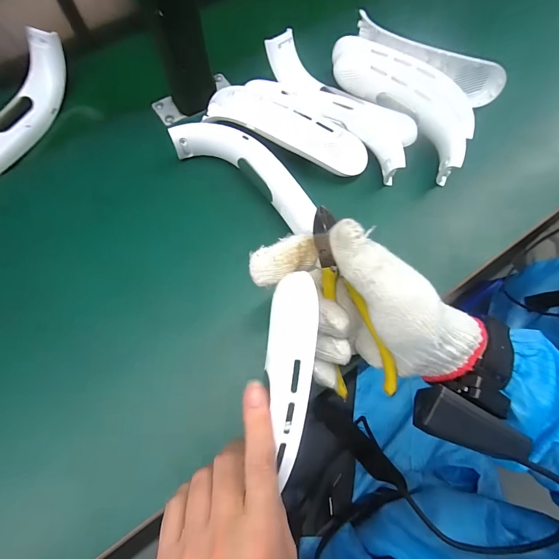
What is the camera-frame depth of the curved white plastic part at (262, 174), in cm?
33.4
